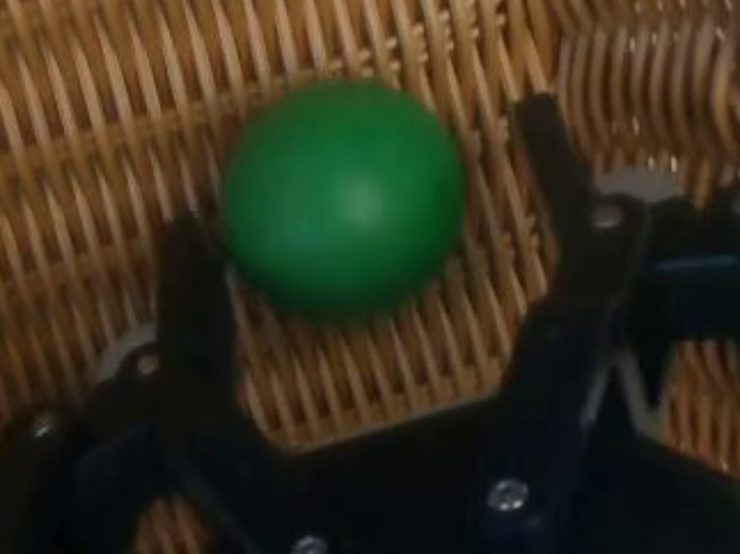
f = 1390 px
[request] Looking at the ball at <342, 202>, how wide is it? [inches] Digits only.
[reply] 1.7
